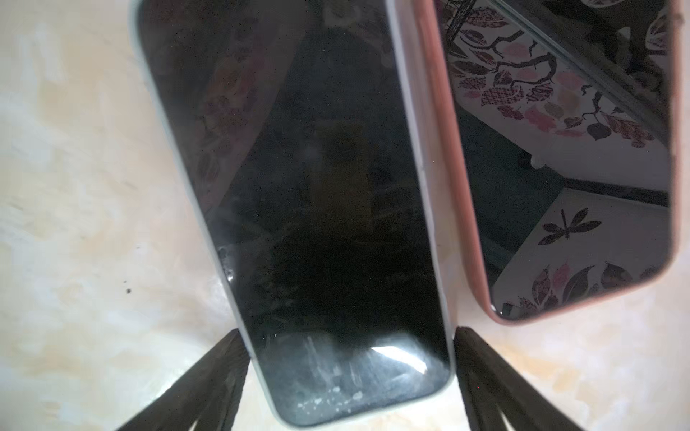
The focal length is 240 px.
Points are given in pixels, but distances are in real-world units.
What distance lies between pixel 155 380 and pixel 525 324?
0.493 ft

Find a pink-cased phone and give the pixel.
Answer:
[559,167]

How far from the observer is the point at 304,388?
0.090 meters

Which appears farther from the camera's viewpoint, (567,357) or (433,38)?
(567,357)

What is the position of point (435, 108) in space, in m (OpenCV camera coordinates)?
(0.029, -0.030, 0.079)

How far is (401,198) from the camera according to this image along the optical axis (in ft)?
0.251

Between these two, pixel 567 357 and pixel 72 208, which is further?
pixel 567 357

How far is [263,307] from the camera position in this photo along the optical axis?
0.082m

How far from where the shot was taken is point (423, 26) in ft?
0.238

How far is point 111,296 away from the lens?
0.302 ft

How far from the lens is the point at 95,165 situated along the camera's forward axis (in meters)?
0.083

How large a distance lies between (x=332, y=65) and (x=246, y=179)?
40 millimetres

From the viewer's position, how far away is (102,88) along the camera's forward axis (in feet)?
0.256

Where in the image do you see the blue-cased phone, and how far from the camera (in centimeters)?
(318,186), 7.5 centimeters

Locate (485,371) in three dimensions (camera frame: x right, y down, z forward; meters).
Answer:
(0.042, 0.048, 0.074)

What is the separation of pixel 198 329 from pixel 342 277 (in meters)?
0.064

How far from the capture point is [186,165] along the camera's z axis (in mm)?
72

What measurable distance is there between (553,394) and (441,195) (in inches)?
4.18
